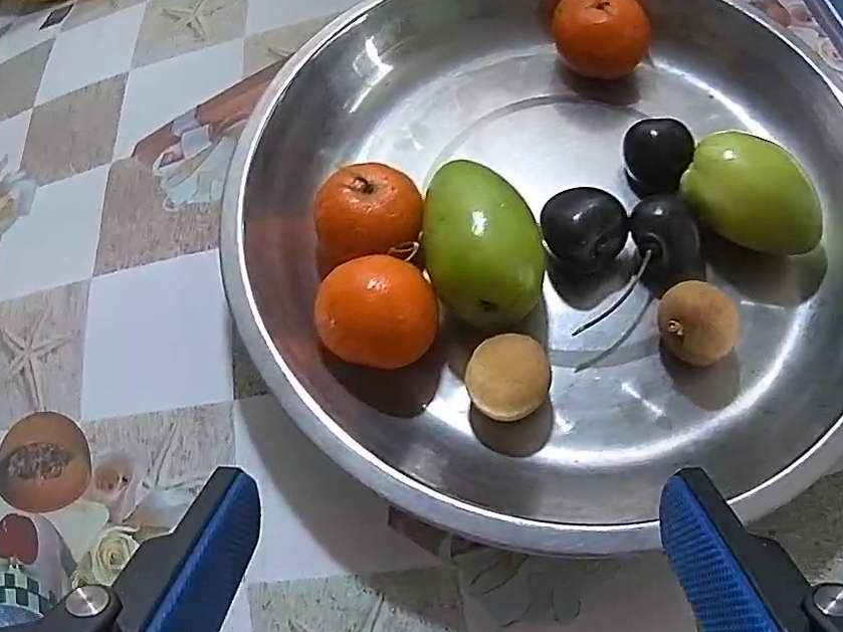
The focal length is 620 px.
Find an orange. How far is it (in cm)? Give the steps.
Position in the image: (377, 313)
Opposite edges: (314, 311), (438, 311)
Apparent span = 438 - 314 = 124 px
True span ≈ 3.7 cm
Depth = focal length × true span / apparent span = 620 × 3.7 / 124 = 18.5 cm
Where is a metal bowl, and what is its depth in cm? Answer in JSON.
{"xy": [444, 68], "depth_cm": 24.5}
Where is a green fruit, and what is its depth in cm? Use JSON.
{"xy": [746, 186], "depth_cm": 18.0}
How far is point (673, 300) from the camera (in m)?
0.18
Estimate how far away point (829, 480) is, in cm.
16.8
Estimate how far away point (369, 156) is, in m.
0.23
